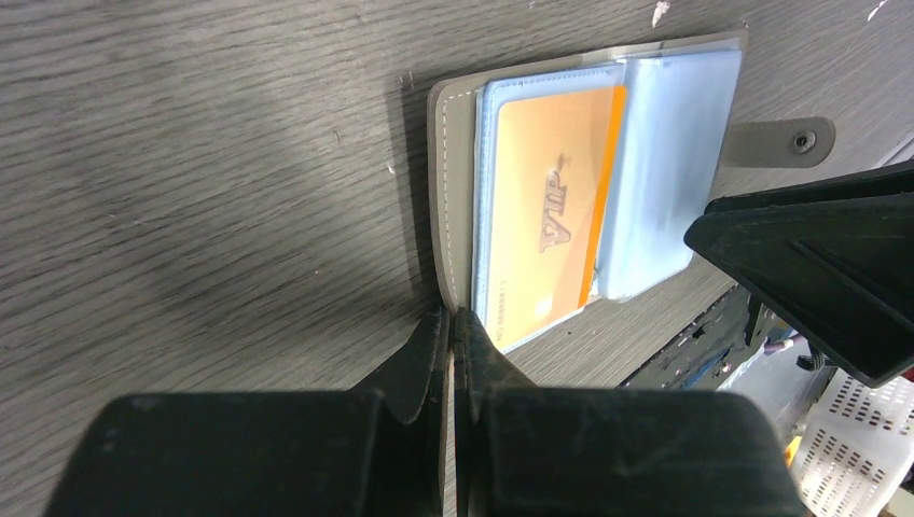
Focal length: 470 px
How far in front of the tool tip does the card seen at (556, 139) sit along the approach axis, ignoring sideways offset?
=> Still 3.5 centimetres.
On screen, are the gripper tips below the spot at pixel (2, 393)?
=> No.
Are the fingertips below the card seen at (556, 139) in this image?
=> Yes.
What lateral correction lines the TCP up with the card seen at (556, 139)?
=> 3.3 centimetres to the right or so.
